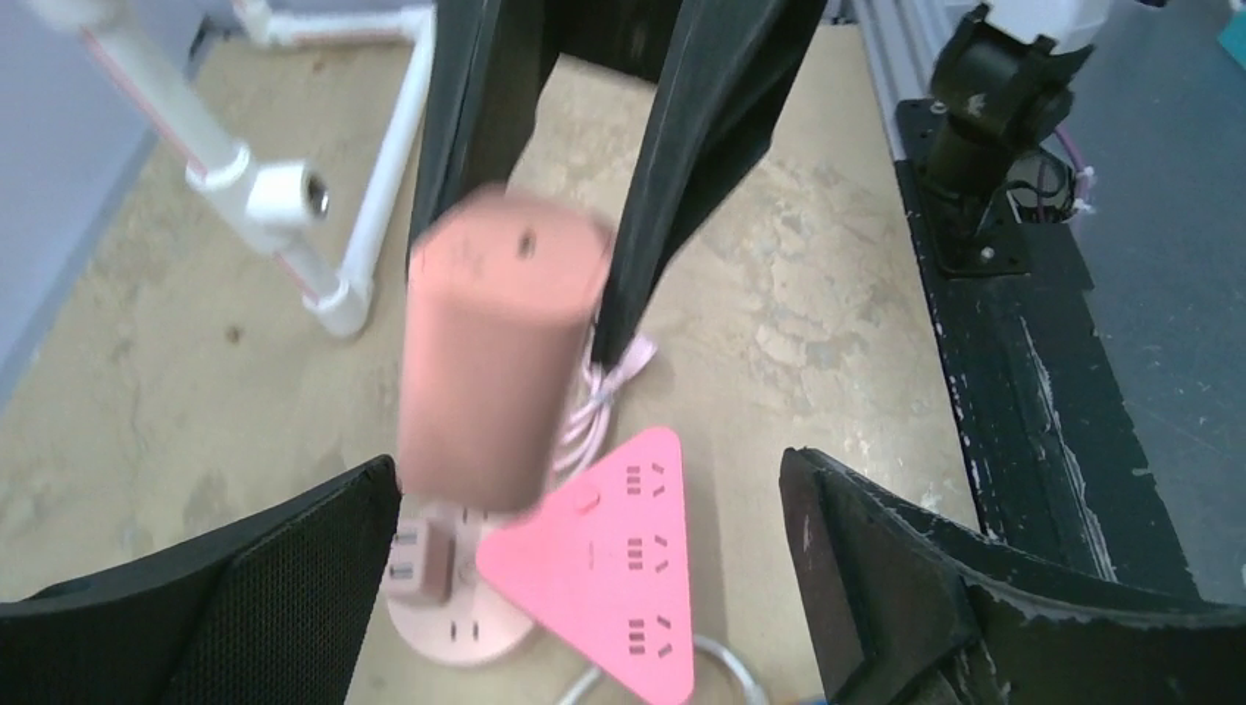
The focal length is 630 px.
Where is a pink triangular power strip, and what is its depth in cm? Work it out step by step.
Pixel: (585, 564)
Edges: (480, 576), (688, 565)
Span in pixels = sqrt((688 - 480)**2 + (576 - 565)**2) = 208 px
Real span ~ 11.1 cm
Distance = focal length * real span / span in pixels = 630 * 11.1 / 208 = 33.6 cm
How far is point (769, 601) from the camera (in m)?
0.381
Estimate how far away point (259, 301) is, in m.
0.510
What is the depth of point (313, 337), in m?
0.491
